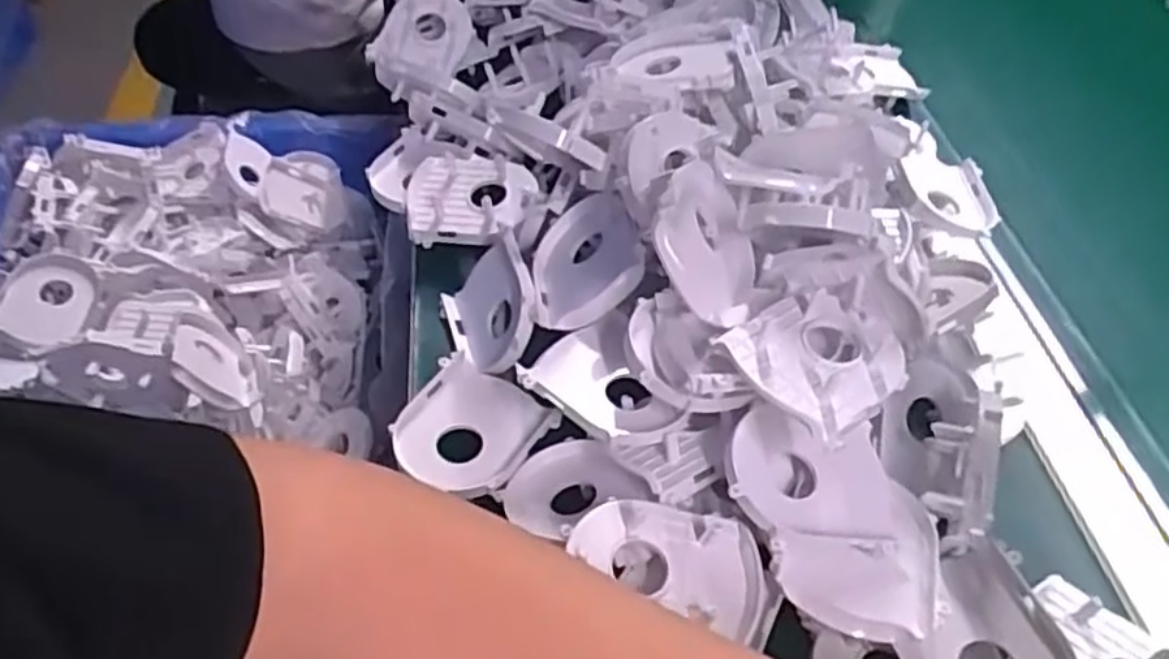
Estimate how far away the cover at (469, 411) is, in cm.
43.1
